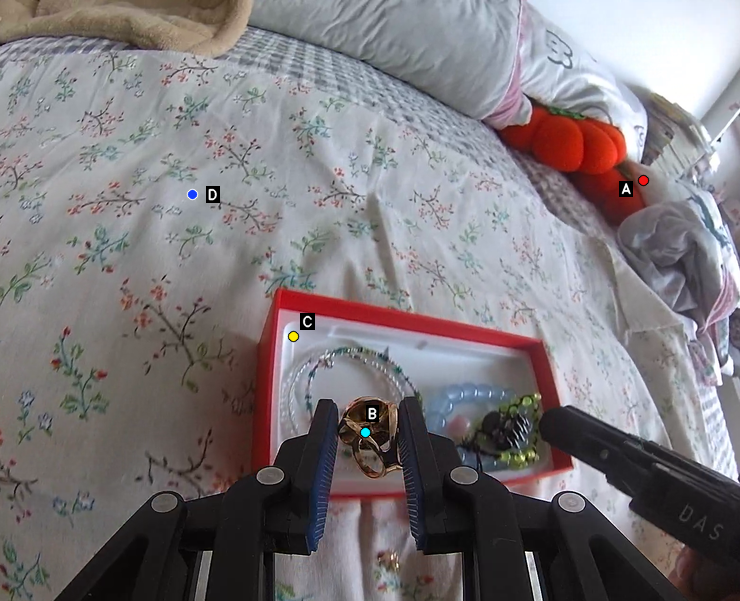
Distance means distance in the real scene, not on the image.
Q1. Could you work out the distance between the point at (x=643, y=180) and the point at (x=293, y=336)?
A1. 93.0 centimeters

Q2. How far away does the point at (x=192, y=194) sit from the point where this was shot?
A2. 24.6 centimeters

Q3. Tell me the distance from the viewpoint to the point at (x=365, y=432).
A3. 11.8 centimeters

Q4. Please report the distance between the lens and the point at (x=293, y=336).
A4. 16.7 centimeters

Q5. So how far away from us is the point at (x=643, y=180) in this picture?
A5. 63.8 centimeters

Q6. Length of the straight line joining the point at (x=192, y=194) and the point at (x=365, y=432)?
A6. 23.4 centimeters

